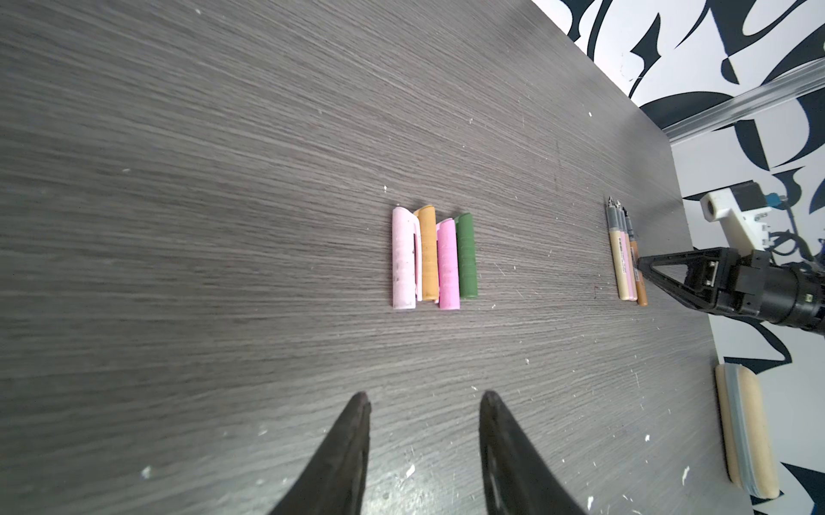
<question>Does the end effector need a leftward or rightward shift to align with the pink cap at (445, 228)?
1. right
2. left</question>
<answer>1. right</answer>
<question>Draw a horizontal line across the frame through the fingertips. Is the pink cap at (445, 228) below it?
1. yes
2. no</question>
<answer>2. no</answer>
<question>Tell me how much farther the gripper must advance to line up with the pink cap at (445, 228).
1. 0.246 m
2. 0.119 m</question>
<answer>2. 0.119 m</answer>
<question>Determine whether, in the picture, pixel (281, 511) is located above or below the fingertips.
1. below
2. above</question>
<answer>1. below</answer>
